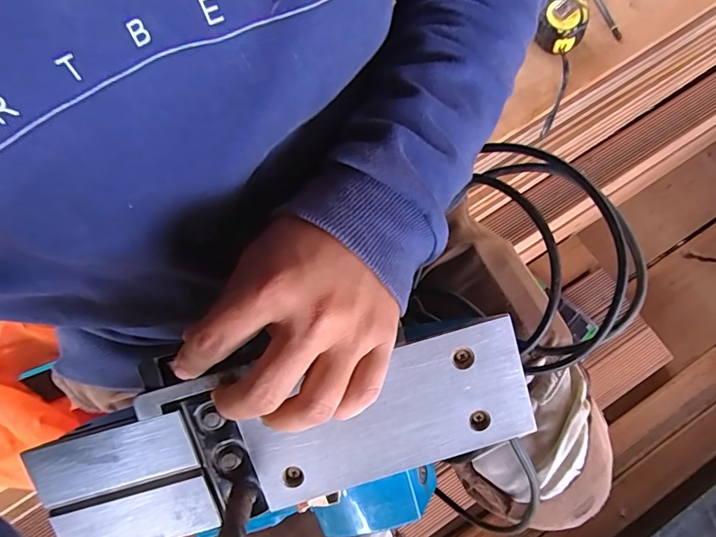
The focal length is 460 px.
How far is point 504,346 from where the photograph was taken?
25.5cm

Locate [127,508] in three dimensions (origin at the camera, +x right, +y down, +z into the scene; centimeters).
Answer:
(-13.0, 14.0, 27.2)

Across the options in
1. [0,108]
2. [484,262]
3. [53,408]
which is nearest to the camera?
[0,108]

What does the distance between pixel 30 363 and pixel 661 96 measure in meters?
1.013

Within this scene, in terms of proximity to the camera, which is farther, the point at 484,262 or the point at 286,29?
the point at 484,262

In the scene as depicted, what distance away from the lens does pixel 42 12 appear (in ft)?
0.596

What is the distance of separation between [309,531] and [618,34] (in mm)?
726

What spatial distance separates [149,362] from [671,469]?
808 mm

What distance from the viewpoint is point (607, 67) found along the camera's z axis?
63.0cm

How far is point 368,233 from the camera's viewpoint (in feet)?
0.802

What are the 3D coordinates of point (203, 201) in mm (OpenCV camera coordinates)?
(-77, -32, 257)

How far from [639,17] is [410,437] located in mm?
692

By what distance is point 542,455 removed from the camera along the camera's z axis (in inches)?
12.62

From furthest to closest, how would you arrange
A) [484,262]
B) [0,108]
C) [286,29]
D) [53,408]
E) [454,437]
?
1. [53,408]
2. [484,262]
3. [454,437]
4. [286,29]
5. [0,108]

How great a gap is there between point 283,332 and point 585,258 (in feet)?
2.553

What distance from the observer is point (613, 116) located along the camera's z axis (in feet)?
2.433

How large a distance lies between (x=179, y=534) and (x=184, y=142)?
0.710 feet

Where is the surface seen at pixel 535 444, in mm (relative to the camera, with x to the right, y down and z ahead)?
(137, 135, 325)

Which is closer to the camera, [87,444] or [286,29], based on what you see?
[286,29]

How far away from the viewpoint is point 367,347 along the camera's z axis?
236 millimetres

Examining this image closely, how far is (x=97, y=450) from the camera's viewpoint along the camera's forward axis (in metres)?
0.271

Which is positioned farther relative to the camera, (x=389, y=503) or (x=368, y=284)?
(x=389, y=503)

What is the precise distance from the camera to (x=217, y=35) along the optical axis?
0.213m
